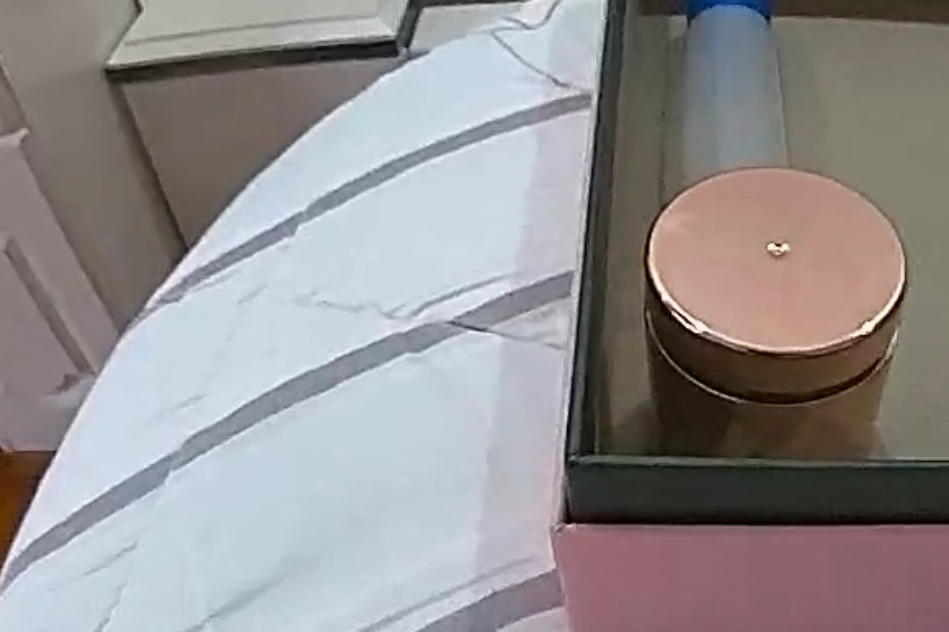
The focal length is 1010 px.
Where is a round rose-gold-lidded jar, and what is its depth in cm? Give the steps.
Position in the image: (775, 280)
Edges: (647, 311), (899, 311)
Apparent size = 899 - 647 = 252 px
Actual size ≈ 4.1 cm
Depth = focal length · actual size / apparent size = 1010 · 4.1 / 252 = 16.4 cm
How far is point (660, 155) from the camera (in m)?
0.251
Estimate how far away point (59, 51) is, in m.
0.762
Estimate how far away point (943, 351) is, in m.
0.220
